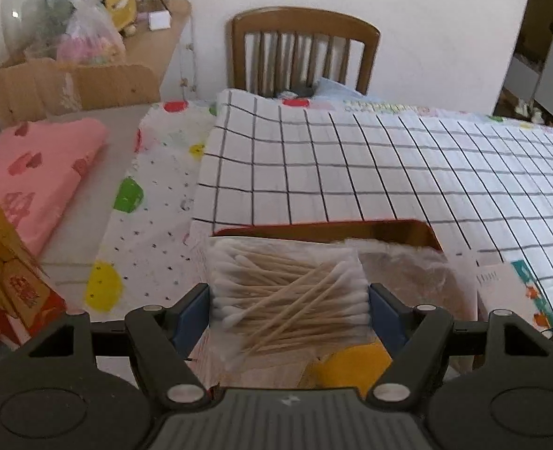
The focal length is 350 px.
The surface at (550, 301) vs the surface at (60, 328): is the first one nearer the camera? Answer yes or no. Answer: No
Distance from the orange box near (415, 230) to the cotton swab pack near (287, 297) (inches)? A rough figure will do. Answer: About 7 in
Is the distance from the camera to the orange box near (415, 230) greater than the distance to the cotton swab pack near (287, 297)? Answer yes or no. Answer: Yes
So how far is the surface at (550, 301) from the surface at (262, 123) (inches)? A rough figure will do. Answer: About 17 in
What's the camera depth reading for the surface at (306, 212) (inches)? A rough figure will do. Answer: About 14 in
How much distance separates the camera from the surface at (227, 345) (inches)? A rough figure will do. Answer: About 5 in
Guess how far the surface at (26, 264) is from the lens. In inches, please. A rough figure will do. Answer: About 8 in
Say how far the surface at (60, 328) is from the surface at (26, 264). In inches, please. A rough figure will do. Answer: About 7 in
